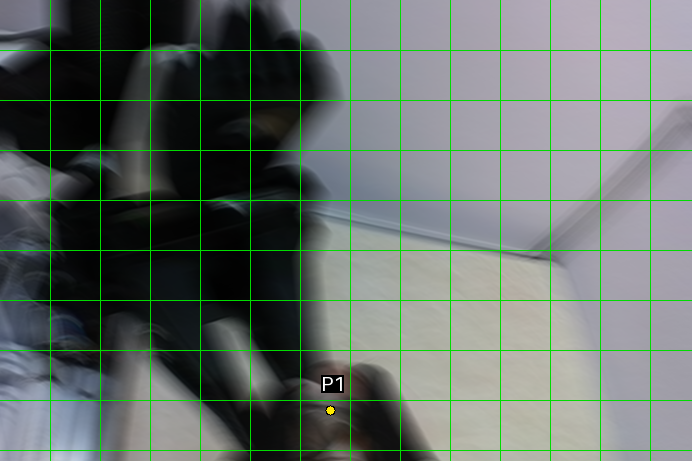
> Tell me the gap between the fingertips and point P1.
1.0cm
